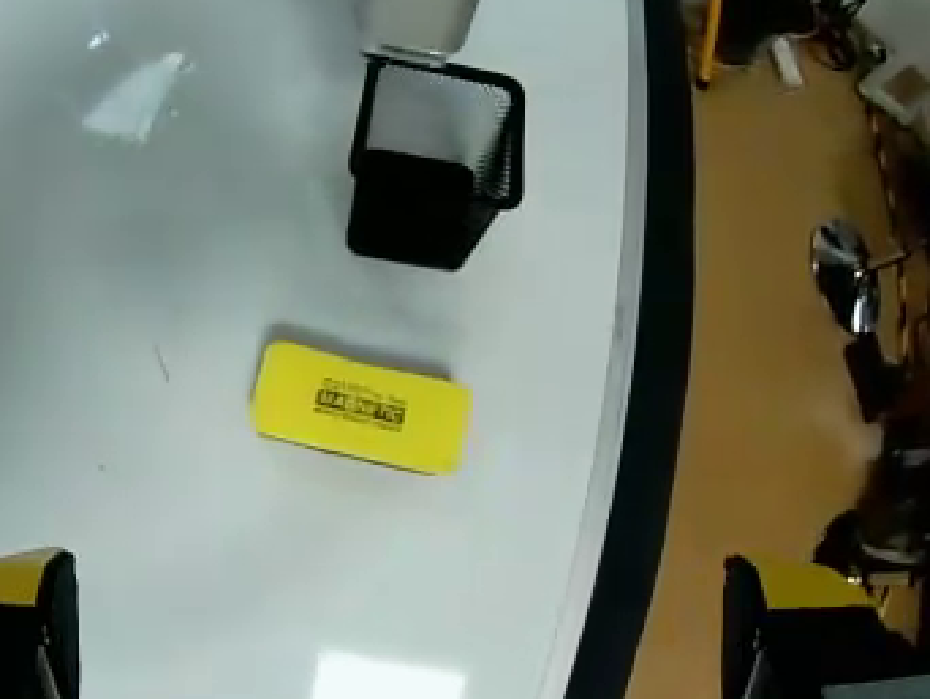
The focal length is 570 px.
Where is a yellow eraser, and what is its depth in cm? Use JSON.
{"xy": [316, 398], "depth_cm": 28.5}
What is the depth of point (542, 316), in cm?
34.4
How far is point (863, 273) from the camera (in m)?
1.344
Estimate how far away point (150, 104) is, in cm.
34.6
